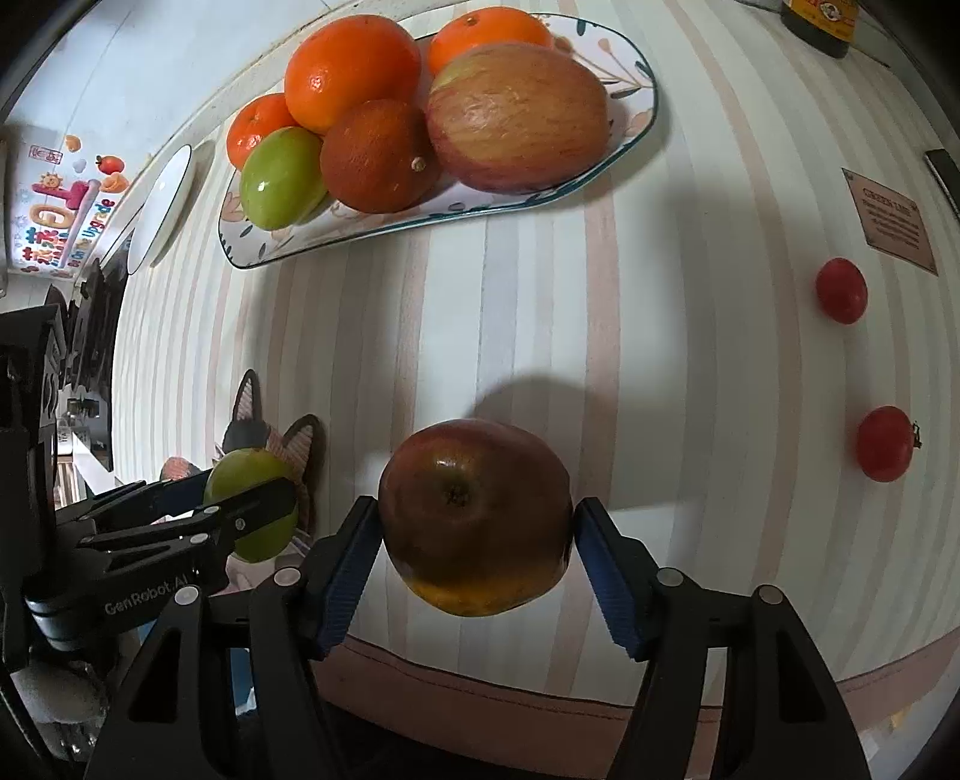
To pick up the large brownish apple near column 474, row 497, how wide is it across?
The large brownish apple near column 474, row 497 has a width of 5.5 cm.

